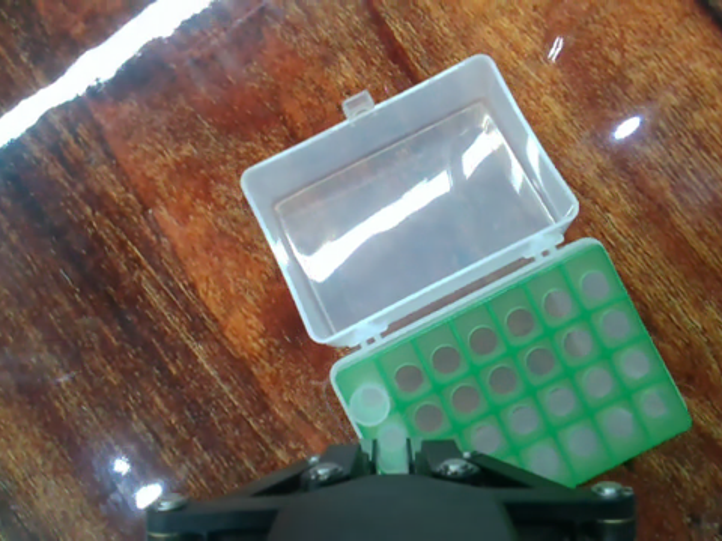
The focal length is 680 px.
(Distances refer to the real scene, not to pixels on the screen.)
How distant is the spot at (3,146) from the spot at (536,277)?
329 millimetres.
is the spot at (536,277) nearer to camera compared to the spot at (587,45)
Yes.
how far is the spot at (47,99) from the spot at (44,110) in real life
7 millimetres.
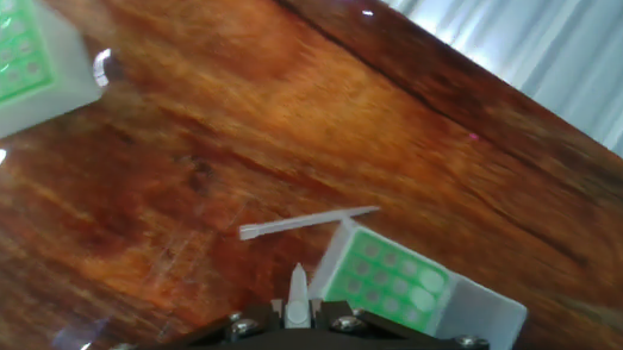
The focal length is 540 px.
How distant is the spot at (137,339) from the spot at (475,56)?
469 millimetres.
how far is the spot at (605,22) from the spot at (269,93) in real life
372 millimetres.
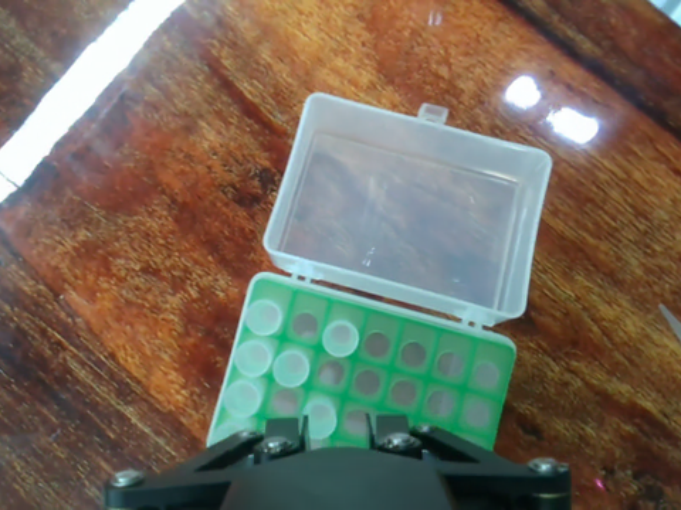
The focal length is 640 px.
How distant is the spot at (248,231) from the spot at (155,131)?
92 millimetres.
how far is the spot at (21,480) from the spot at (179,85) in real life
280 millimetres.
